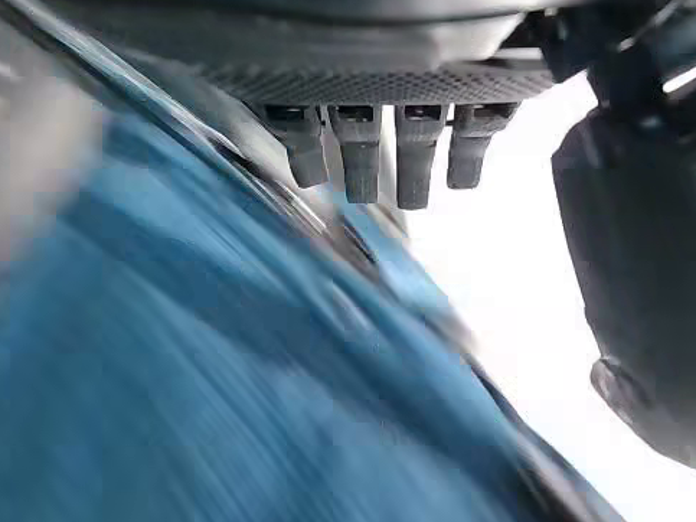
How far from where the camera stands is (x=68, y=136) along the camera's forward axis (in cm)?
19.5

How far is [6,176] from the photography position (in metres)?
0.156

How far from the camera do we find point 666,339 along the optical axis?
0.056 meters

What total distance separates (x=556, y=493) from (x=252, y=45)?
13.1 cm

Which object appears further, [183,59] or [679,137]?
[183,59]

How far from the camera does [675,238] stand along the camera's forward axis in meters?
0.045

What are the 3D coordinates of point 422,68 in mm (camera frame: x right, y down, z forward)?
(11, -27, 60)

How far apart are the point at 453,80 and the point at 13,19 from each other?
0.254 m

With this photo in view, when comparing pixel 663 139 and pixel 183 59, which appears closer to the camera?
pixel 663 139

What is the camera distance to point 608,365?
7.4 centimetres

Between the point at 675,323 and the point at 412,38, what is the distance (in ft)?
0.163

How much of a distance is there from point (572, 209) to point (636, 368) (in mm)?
30

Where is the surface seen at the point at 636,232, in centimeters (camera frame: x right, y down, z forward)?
(3.6, -0.3, 5.0)

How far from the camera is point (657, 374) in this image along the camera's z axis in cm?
6.2

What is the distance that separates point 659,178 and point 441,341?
0.140 m

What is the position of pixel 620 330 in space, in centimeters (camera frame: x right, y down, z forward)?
(4.4, 1.1, 6.6)

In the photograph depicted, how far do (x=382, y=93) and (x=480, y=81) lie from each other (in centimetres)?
1.6

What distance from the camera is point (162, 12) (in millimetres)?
54

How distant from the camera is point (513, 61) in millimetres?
59

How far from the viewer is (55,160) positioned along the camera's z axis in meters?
0.171
